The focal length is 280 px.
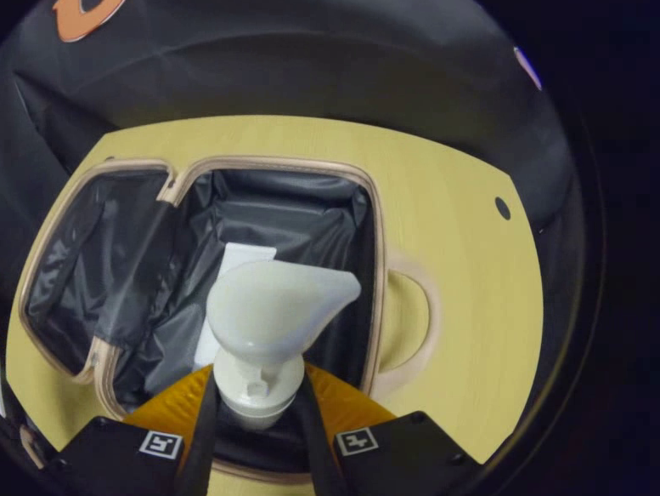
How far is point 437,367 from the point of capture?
0.281 metres

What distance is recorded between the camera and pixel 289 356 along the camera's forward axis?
0.273 ft

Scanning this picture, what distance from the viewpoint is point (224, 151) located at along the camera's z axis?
16.84 inches

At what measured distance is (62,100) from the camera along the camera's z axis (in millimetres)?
328

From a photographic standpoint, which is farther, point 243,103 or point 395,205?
point 243,103

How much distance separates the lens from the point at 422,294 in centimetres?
32.6

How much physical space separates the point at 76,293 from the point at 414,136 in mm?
635

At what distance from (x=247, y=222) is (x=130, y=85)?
1.743ft

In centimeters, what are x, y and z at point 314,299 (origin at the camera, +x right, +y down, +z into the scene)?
(-0.5, 2.0, 9.1)

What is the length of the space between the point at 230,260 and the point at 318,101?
38.9cm

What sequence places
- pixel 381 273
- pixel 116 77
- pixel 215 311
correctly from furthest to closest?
pixel 116 77, pixel 381 273, pixel 215 311

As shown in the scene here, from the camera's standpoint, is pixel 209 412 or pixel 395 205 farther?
pixel 395 205

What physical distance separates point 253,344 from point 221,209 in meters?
0.267

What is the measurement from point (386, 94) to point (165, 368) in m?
0.573

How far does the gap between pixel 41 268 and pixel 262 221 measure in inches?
12.93

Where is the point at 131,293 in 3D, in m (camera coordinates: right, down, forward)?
(-0.177, 0.050, 0.191)

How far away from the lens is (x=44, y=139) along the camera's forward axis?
382mm

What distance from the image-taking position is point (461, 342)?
297 millimetres

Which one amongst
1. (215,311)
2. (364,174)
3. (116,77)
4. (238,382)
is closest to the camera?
(215,311)

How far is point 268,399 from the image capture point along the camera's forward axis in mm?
102

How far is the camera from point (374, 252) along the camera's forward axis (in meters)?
0.236

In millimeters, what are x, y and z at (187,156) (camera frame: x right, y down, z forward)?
(-256, -199, 420)
